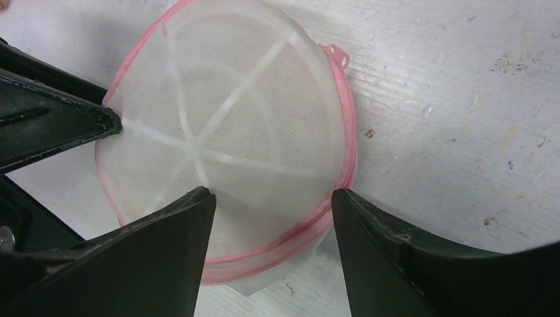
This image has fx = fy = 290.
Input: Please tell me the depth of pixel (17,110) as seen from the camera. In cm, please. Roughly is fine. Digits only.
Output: 15
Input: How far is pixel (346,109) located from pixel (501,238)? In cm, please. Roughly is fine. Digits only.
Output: 11
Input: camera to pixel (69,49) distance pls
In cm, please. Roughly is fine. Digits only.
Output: 26
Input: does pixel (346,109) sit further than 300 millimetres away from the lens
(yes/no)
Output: No
